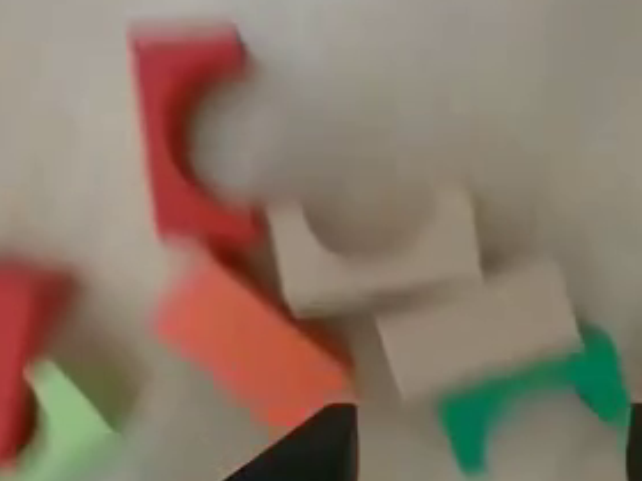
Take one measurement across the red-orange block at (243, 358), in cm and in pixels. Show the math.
Real size: about 2.9 cm
Edge pixels: (223, 384), (281, 313)
Size in pixels = sqrt((281 - 223)^2 + (384 - 313)^2) = 92 px
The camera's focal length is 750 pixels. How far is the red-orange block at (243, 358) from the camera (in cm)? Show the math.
Depth = focal length * real size / size in pixels = 750 * 2.9 / 92 = 23.6 cm
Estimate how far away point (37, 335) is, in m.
0.222
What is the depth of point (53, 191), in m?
0.239
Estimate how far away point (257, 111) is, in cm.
24.1
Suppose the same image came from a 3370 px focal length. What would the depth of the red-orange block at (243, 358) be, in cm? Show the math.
Depth = focal length * real size / size in pixels = 3370 * 2.9 / 92 = 106.2 cm
